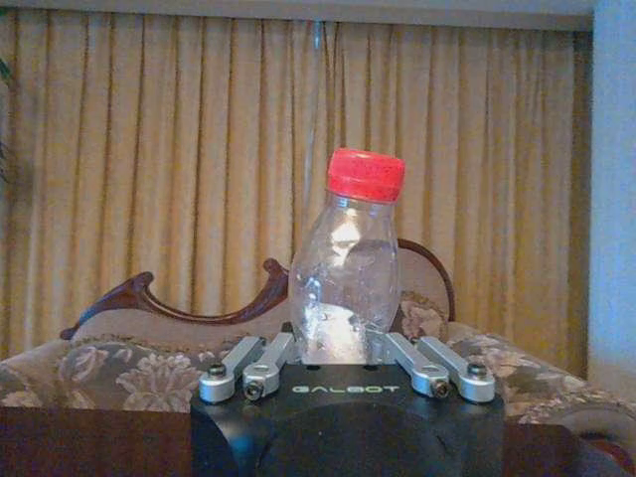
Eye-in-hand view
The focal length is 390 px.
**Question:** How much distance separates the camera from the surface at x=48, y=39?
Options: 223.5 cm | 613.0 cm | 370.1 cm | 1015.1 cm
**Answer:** 223.5 cm

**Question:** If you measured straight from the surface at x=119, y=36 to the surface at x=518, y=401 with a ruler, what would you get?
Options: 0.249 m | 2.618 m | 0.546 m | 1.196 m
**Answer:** 2.618 m

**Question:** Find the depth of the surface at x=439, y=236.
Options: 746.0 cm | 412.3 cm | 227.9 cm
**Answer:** 227.9 cm

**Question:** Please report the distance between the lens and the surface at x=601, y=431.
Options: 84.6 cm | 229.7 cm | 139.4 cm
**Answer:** 84.6 cm

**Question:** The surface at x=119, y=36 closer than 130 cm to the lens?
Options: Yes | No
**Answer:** No

